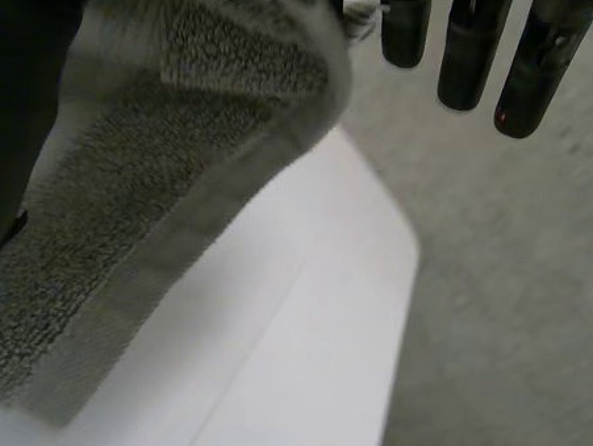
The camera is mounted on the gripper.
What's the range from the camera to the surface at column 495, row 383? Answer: approximately 0.743 m
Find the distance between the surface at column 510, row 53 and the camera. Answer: approximately 0.562 m
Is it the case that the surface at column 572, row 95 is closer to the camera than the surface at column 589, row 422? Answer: yes
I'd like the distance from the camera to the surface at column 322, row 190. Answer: approximately 0.508 m
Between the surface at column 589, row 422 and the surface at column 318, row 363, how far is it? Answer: approximately 0.582 m
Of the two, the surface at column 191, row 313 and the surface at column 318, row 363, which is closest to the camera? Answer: the surface at column 191, row 313
